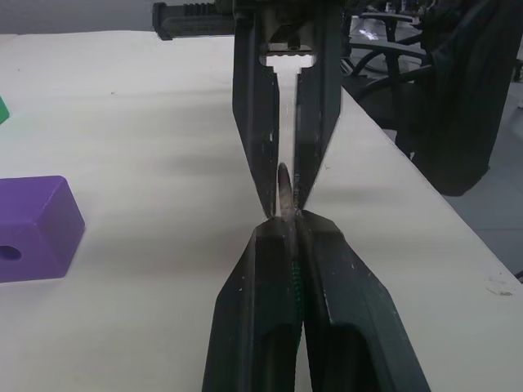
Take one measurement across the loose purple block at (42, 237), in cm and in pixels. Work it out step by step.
Actual span ≈ 4.0 cm
Endpoints: (42, 176), (42, 278)
Span in pixels = 278 − 176 = 102 px
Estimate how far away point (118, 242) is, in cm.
14.1
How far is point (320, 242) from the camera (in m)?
0.074
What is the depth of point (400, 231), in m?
0.148
